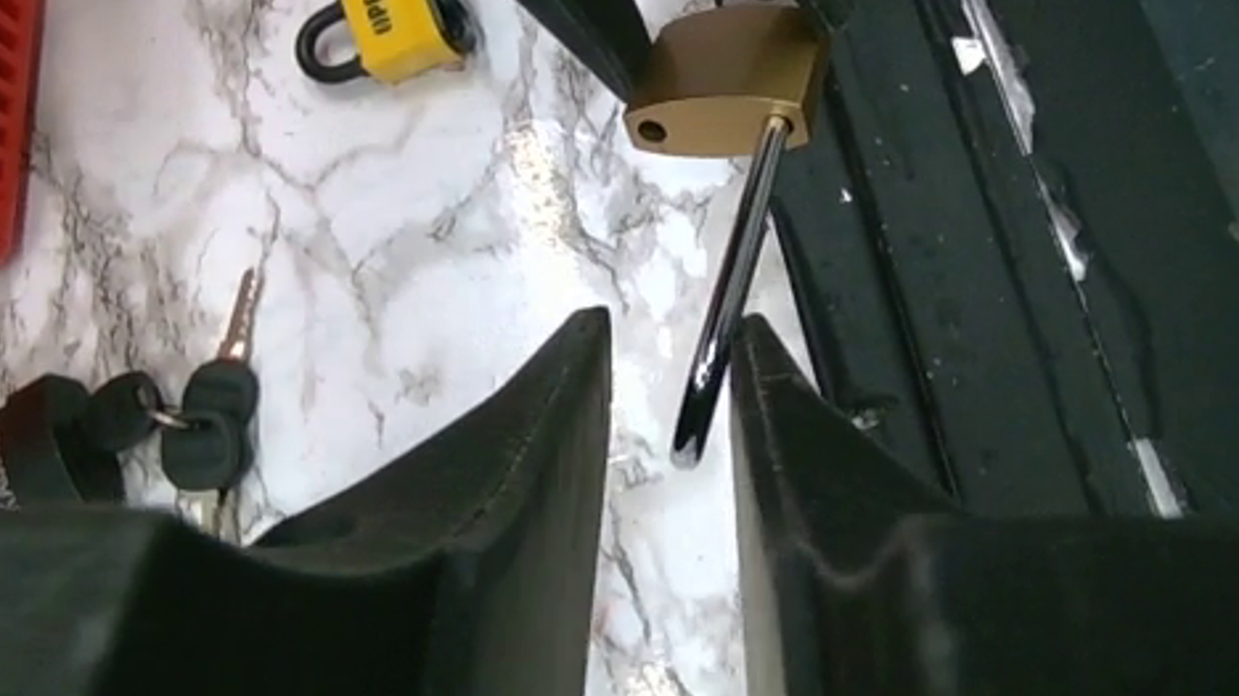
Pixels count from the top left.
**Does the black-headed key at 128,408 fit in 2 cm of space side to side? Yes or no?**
no

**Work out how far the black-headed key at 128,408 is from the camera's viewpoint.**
Its depth is about 37 cm.

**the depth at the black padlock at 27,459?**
Close to 35 cm.

